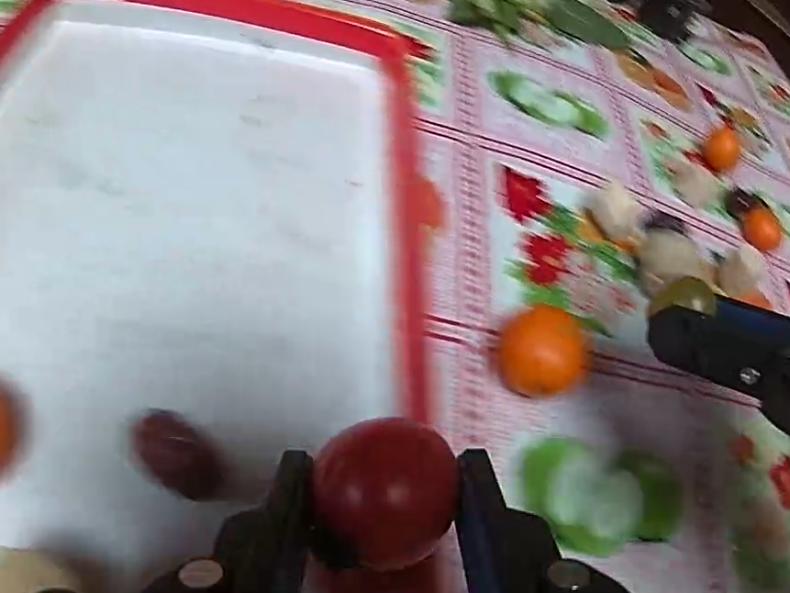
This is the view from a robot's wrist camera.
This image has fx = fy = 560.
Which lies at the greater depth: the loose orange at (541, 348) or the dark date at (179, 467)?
the loose orange

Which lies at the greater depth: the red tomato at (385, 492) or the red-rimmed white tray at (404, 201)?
the red-rimmed white tray

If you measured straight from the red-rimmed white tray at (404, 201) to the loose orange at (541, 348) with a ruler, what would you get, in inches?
3.1 in

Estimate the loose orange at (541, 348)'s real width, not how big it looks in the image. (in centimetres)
3.6 cm

